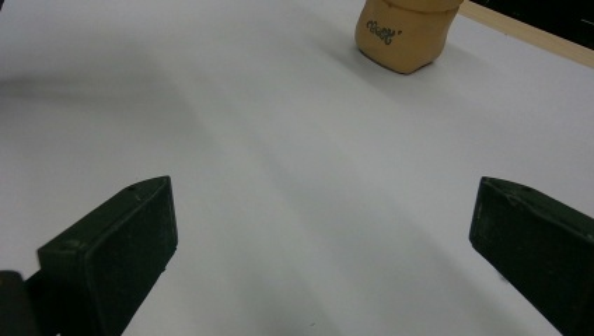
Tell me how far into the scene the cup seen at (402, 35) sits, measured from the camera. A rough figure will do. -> Roughly 0.26 metres
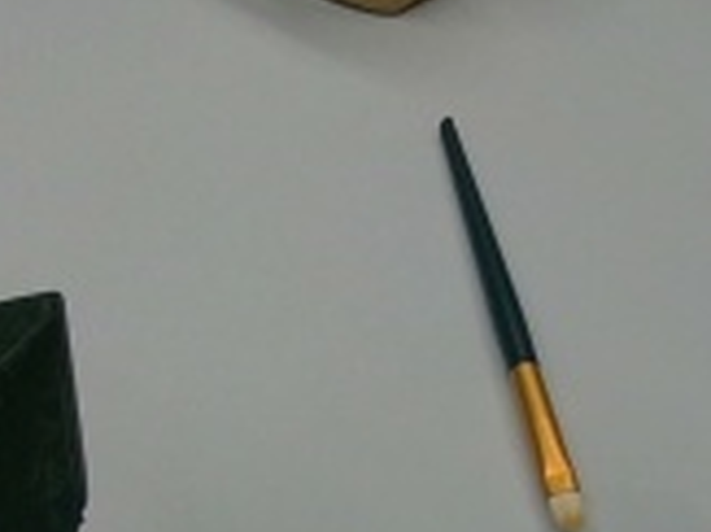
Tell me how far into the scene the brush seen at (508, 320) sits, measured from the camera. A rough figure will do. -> Roughly 0.23 metres
